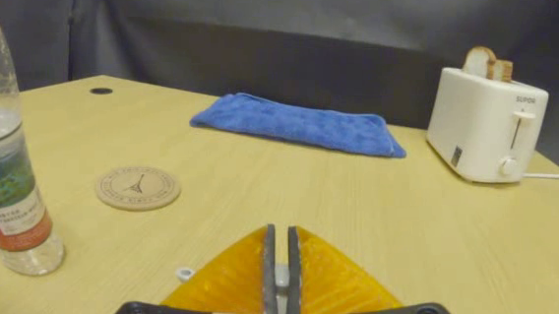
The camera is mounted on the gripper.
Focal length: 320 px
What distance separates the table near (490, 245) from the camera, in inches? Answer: 10.2 in
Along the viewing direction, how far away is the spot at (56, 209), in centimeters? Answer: 24.6 cm
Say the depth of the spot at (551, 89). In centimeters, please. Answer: 46.2 cm
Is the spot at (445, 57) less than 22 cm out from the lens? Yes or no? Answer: no
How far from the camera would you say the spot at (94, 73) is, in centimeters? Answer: 83.7 cm
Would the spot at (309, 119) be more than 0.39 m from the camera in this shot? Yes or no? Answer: yes
